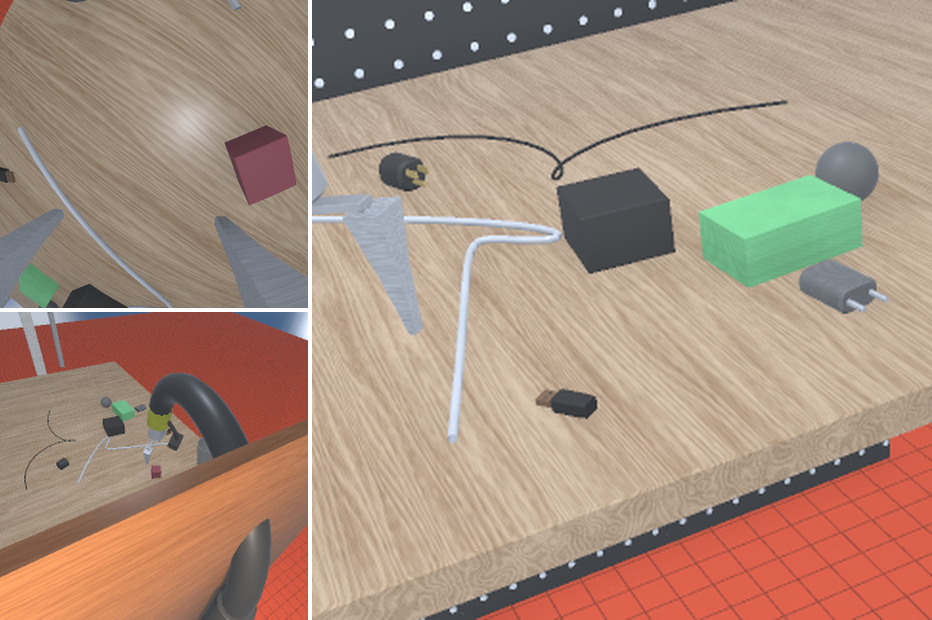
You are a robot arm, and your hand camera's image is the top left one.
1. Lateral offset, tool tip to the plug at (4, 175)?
That's 15.8 cm to the left.
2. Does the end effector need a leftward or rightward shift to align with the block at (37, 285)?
Left.
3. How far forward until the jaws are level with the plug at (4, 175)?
About 3.8 cm, forward only.
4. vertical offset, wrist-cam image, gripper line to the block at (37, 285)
Offset is 18.1 cm down.
